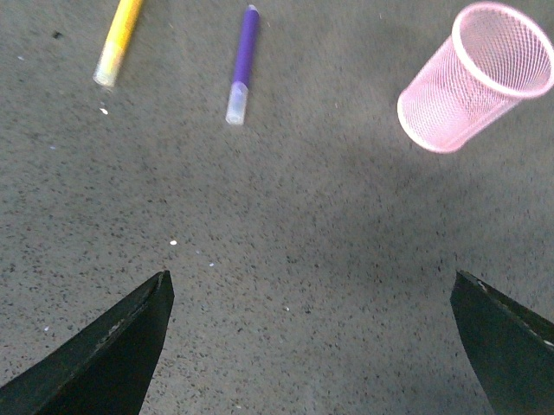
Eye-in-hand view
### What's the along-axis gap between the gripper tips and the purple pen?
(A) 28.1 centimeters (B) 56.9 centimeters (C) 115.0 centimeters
A

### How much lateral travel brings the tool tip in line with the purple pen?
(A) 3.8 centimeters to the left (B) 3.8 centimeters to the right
A

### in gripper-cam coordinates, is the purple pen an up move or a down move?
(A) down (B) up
B

